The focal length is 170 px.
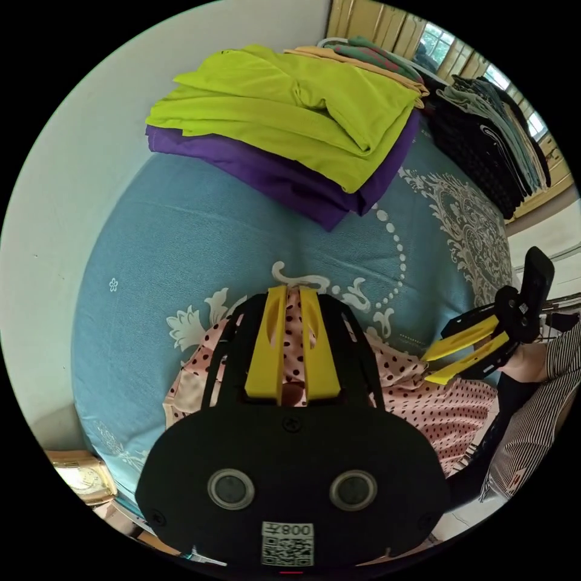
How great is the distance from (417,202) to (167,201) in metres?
0.40

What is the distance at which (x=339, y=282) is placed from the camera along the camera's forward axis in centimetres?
19.2

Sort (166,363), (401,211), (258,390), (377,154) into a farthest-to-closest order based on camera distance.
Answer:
(401,211) > (166,363) > (377,154) > (258,390)

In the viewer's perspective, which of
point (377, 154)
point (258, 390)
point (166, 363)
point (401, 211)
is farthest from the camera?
point (401, 211)

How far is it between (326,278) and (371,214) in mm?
116

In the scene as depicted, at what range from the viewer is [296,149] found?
0.10 m

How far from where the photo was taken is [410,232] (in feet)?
0.68

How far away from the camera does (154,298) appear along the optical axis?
174 mm

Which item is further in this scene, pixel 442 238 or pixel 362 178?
pixel 442 238

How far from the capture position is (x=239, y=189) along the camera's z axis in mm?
195

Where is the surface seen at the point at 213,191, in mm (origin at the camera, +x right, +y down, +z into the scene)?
(-111, -145, 193)

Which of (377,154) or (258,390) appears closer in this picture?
(258,390)

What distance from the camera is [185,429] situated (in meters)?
0.04

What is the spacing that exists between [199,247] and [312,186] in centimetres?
14.8

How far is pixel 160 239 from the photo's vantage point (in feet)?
0.59

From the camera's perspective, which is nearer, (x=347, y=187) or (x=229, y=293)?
(x=347, y=187)

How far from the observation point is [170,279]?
178mm

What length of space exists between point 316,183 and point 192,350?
8.87 inches

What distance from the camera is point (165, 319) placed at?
0.17m

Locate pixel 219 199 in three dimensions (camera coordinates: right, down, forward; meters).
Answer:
(-0.099, -0.129, 0.193)

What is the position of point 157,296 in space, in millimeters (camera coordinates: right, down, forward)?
(-174, 0, 174)

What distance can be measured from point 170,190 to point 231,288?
0.19 m

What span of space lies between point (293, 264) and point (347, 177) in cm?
10.7
